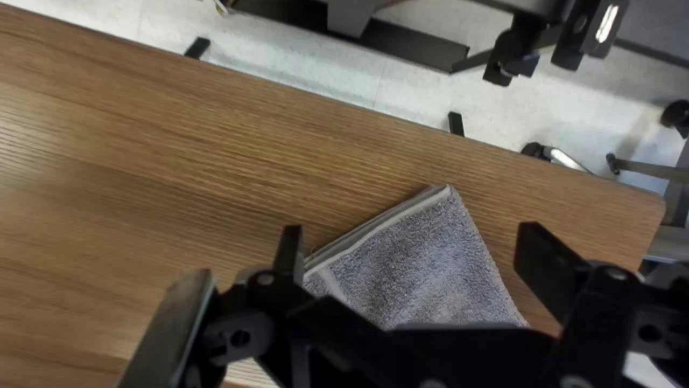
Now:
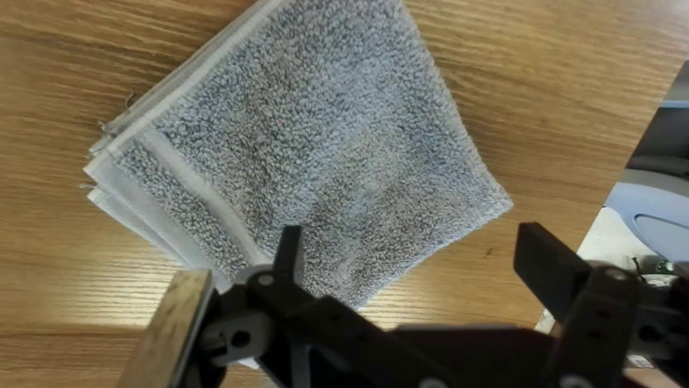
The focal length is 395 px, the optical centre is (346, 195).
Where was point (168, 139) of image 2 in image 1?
[334, 275]
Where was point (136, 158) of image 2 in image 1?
[315, 283]
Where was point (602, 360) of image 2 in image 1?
on the gripper
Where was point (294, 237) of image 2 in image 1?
on the gripper
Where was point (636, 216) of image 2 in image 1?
hidden
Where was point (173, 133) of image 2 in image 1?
[337, 272]
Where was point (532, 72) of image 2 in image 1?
hidden
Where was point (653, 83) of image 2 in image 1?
hidden
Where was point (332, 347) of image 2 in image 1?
on the gripper
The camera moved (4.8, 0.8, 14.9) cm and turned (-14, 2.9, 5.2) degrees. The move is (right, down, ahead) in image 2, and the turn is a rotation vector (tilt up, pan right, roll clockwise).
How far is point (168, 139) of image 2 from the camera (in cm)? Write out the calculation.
In image 1: (334, 275)
Lens distortion: small
Corrected for the turn = (334, 275) rotated by (14, -2.9, -5.2) degrees = (317, 179)
Shift in x = 317 - 168 = 149 px
Pixels from centre = 317 - 346 = -29 px
Depth = (focal length * move right - pixels from centre * move ahead) / shift = (395 * 4.8 - (-29) * 14.9) / 149 = (1896 - (-432.1)) / 149 = 2328.1 / 149 = 15.6 cm
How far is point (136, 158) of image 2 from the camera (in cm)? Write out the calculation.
In image 1: (315, 283)
Lens distortion: small
Corrected for the turn = (315, 283) rotated by (14, -2.9, -5.2) degrees = (299, 189)
Shift in x = 299 - 136 = 163 px
Pixels from centre = 299 - 346 = -47 px
Depth = (focal length * move right - pixels from centre * move ahead) / shift = (395 * 4.8 - (-47) * 14.9) / 163 = (1896 - (-700.3)) / 163 = 2596.3 / 163 = 15.9 cm
